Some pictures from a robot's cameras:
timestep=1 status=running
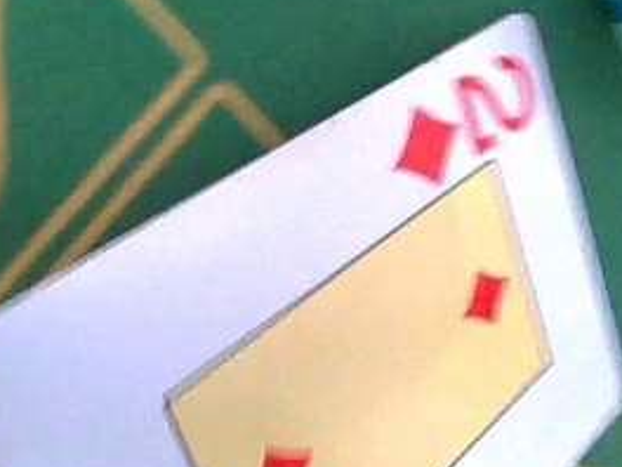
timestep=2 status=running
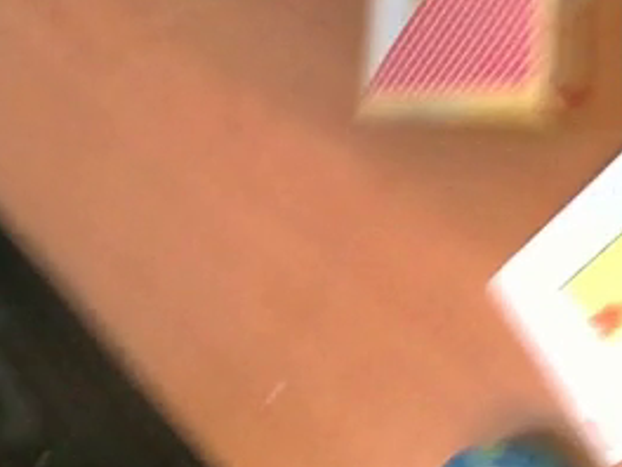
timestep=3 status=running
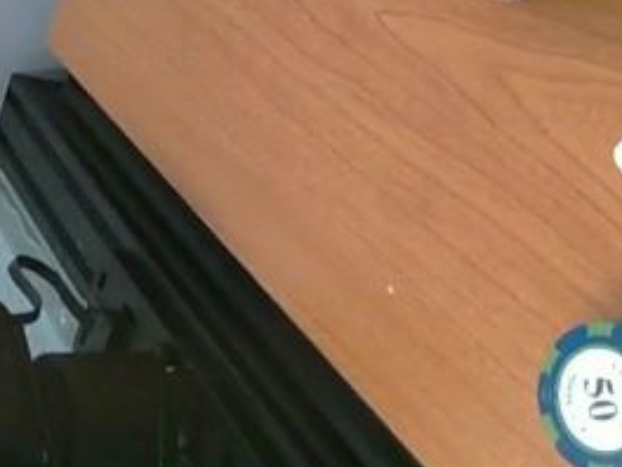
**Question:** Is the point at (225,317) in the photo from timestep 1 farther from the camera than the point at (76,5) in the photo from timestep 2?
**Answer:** No.

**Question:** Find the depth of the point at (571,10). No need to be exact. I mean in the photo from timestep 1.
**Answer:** 13 centimetres.

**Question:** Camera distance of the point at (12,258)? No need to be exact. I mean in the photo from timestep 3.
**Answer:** 59 centimetres.

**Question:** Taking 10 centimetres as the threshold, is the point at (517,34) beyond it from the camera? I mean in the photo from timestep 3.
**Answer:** Yes.

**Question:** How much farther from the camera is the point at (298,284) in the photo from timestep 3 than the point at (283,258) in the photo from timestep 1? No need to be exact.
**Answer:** 27 centimetres.

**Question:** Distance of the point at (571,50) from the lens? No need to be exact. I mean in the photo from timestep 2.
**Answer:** 26 centimetres.

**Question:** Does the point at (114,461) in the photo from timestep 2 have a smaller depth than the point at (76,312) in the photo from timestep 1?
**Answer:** No.

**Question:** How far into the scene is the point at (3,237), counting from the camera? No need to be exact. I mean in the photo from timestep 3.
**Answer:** 62 centimetres.

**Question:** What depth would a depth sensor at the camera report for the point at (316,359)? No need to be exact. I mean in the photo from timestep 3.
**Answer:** 37 centimetres.

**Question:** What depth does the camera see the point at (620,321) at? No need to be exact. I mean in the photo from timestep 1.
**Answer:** 14 centimetres.

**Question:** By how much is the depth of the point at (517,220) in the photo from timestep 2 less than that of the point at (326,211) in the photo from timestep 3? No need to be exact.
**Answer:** 8 centimetres.

